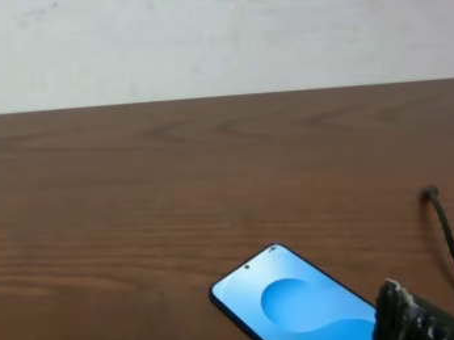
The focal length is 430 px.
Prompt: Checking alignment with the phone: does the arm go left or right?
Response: right

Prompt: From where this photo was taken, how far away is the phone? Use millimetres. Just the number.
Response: 275

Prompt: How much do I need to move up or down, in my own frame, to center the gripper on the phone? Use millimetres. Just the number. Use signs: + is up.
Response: -141

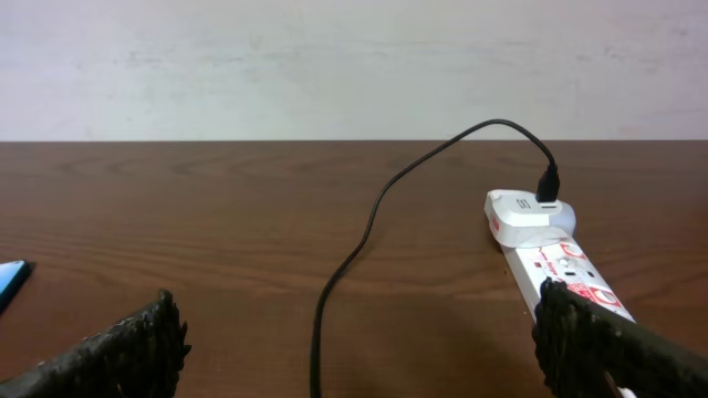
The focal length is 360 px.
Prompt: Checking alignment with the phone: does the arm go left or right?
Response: left

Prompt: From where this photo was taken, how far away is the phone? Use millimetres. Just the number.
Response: 353

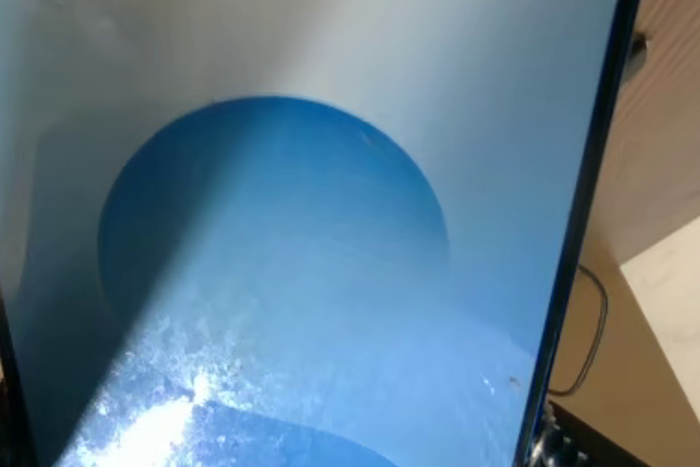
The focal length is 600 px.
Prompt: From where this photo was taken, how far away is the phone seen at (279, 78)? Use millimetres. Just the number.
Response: 65

